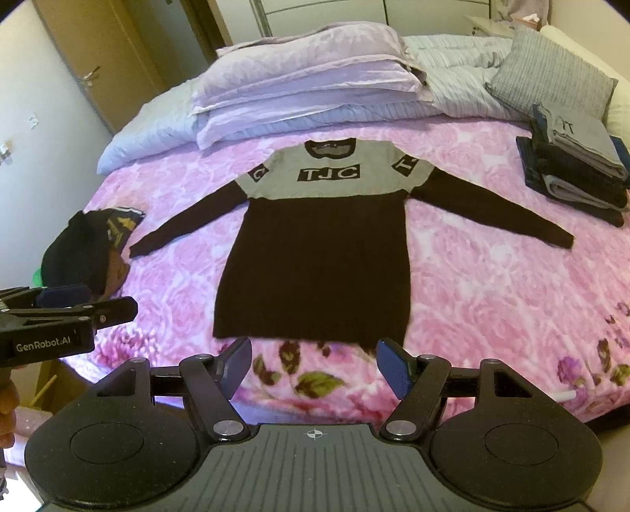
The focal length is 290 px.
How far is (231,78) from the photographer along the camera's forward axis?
72.9 cm

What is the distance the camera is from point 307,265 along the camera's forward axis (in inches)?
22.52

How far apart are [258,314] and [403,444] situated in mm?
497

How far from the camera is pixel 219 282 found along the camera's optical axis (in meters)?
0.587

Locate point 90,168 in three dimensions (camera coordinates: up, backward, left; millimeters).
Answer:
(747, -1545, 1591)

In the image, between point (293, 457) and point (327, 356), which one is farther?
point (327, 356)

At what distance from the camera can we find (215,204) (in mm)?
753

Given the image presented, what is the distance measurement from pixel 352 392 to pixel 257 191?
0.551m

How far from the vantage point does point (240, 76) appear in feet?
2.373

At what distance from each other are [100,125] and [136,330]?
1930 mm

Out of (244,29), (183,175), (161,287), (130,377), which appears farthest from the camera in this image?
(244,29)

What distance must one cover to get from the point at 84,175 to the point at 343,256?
6.648ft

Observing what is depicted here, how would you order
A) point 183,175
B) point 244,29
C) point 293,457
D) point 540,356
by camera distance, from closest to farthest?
point 293,457 < point 540,356 < point 183,175 < point 244,29

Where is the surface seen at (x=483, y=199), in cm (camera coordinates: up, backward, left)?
(16.9, -57.0, -39.6)

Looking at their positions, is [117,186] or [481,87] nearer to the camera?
[481,87]

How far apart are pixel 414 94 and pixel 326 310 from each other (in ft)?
2.188

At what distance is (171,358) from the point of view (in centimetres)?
52.5

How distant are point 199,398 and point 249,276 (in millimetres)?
527

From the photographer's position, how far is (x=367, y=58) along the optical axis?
625 mm

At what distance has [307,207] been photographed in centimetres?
66.3

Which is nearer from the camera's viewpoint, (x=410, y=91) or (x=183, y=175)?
(x=410, y=91)

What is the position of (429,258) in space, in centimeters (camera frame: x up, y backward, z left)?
(2.6, -52.9, -22.7)

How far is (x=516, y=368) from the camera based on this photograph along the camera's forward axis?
37.5 cm
